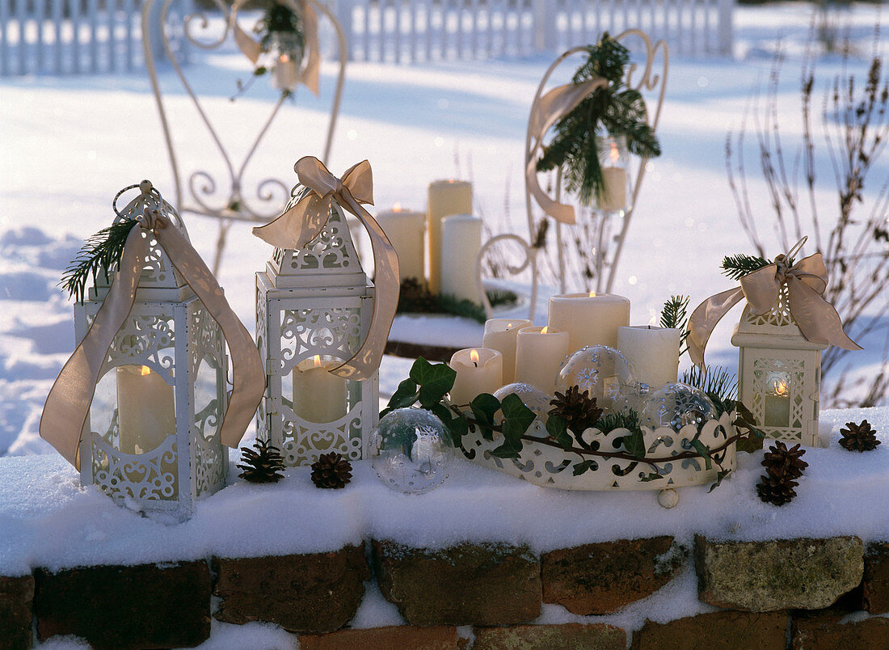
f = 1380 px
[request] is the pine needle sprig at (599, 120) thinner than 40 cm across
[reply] Yes
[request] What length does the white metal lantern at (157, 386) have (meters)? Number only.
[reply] 0.391
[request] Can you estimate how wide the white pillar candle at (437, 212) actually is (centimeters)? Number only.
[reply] 7.8
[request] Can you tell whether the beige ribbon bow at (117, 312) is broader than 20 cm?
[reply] Yes
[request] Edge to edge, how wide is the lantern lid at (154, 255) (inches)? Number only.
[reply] 5.5
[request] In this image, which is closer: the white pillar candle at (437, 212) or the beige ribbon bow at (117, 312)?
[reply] beige ribbon bow
